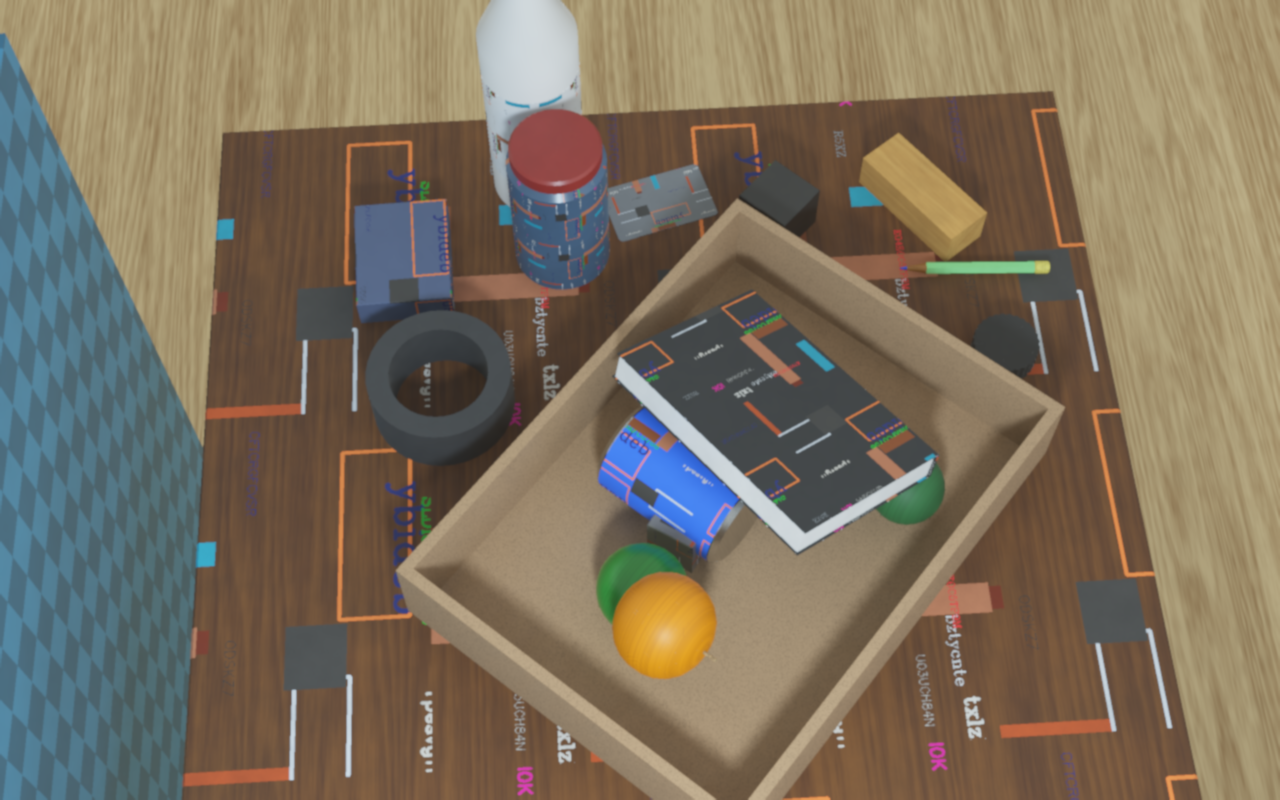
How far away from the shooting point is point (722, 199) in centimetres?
151.0

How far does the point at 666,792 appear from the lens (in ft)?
4.04

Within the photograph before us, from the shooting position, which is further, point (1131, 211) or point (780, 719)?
point (1131, 211)

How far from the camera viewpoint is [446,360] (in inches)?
56.61

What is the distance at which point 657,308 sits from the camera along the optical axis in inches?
54.53

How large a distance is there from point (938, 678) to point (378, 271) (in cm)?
53.8

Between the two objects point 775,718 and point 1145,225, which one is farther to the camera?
point 1145,225

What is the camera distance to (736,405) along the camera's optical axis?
4.267ft

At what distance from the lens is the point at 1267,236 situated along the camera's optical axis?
241.5cm

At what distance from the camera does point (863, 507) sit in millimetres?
1274

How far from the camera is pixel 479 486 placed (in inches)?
51.27

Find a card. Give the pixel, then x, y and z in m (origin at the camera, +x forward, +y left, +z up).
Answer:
[659, 203], at (1.508, -0.016, 0.163)

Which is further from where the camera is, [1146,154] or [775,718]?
[1146,154]

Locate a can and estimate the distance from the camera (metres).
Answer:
(672, 486), 1.306 metres

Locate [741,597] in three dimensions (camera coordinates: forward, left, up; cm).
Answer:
(133.8, -7.5, -14.6)

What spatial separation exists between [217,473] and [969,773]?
604mm

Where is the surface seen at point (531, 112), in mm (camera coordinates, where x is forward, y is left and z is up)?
(1381, 83, 219)

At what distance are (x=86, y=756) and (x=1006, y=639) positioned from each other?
78.4cm

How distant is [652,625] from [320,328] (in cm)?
41.7
